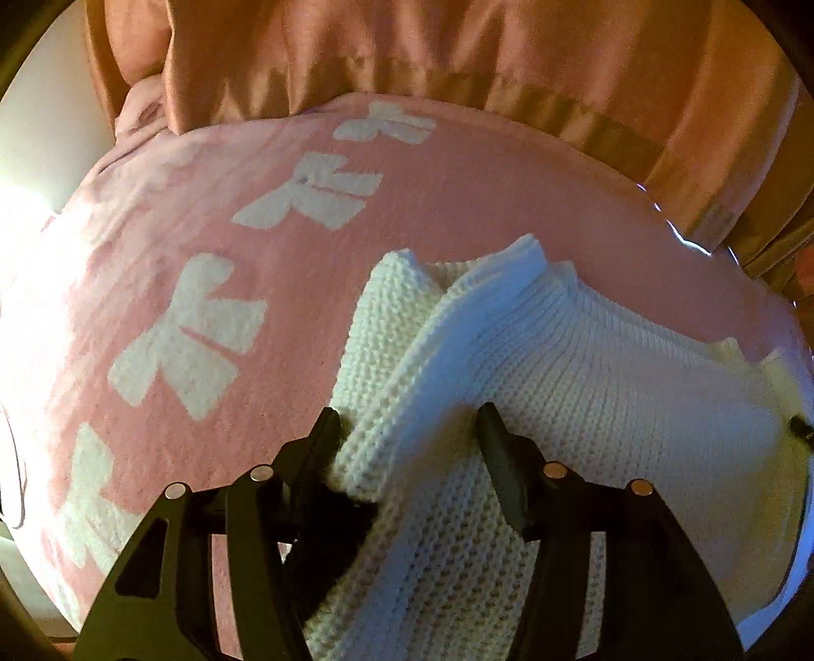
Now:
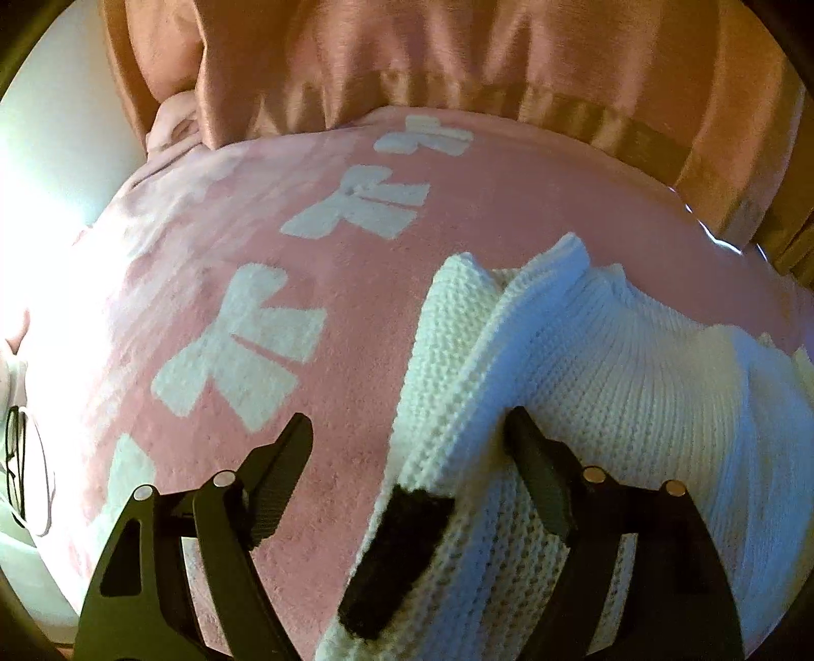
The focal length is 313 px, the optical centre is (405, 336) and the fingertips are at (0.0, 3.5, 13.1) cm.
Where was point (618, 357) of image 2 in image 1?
[570, 361]
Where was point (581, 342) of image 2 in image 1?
[528, 345]
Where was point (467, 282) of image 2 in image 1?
[402, 281]
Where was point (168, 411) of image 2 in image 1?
[123, 400]
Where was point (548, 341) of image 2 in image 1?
[491, 343]
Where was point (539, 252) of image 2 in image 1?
[490, 251]
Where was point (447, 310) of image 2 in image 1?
[380, 310]
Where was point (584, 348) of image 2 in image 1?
[532, 351]
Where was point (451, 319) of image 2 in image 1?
[384, 319]
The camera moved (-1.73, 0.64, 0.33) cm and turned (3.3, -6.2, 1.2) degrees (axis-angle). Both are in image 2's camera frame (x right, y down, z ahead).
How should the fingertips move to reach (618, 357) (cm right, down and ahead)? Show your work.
Same point in image 1: (570, 361)
Lens distortion: too large to triangulate
Depth: about 14.0 cm
Right of the camera: about 11.5 cm
Down from the camera: about 1.2 cm
Offset = (right, down, depth) - fingertips = (11.5, 1.2, 14.0) - (0.0, 3.5, 13.1) = (11.5, -2.3, 0.9) cm
Between the fingers? no
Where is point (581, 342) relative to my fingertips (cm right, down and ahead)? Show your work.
Same point in image 1: (528, 345)
Lens distortion: too large to triangulate
Depth: about 14.3 cm
Right of the camera: about 9.1 cm
Down from the camera: about 0.4 cm
Offset = (right, down, depth) - fingertips = (9.1, 0.4, 14.3) - (0.0, 3.5, 13.1) = (9.1, -3.1, 1.2) cm
Between the fingers? no
